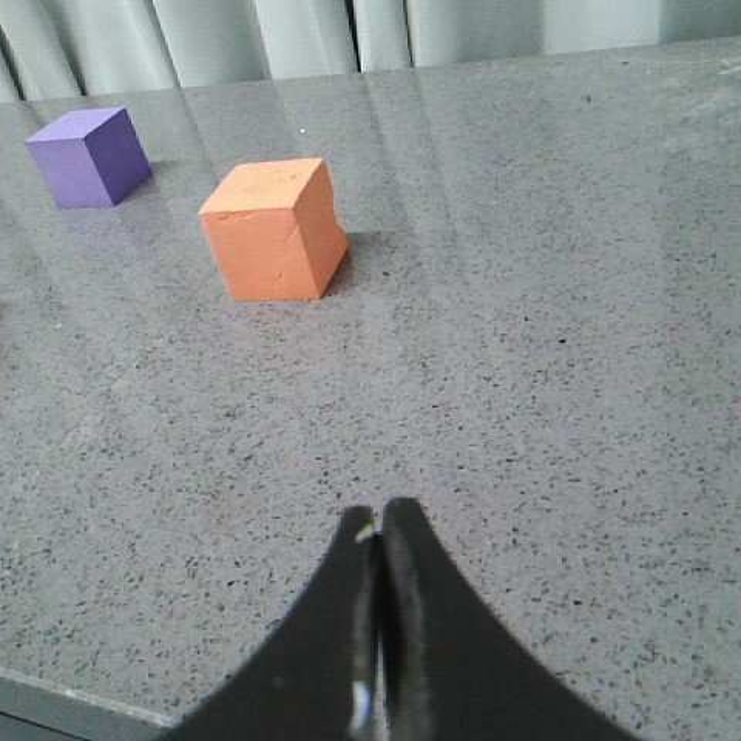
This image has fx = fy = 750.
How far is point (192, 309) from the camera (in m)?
0.472
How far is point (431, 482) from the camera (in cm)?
30.9
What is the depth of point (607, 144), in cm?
51.6
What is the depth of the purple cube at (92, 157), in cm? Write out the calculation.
Physical size ≈ 8.3 cm
Edges: (47, 181), (136, 136)
Apparent size = sqrt((136 - 47)^2 + (181 - 136)^2) = 100 px
Depth = focal length * physical size / apparent size = 750 * 8.3 / 100 = 62.3 cm
